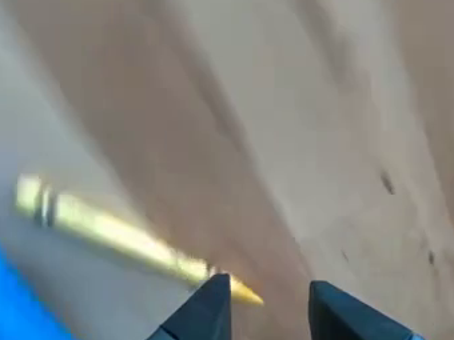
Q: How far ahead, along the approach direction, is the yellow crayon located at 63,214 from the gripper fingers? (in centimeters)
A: 4.3
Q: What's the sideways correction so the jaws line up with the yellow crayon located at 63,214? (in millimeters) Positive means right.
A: -71
